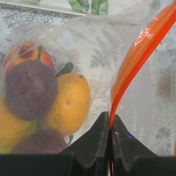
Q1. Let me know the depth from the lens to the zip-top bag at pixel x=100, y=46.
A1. 14.5 in

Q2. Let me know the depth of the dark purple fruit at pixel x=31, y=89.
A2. 10.1 in

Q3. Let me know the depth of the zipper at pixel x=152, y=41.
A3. 4.8 in

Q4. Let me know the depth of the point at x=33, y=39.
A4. 12.8 in

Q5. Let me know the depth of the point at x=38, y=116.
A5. 10.3 in

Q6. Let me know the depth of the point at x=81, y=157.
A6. 2.9 in

